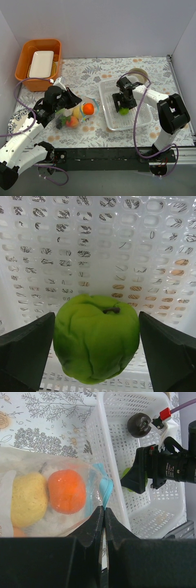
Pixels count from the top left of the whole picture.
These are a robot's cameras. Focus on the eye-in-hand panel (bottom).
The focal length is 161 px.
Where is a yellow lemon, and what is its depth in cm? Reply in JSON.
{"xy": [28, 499], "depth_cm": 22.1}
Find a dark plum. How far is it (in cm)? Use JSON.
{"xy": [138, 425], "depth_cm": 41.9}
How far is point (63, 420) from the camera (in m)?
0.343
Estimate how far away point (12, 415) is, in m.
0.279
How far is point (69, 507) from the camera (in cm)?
24.8
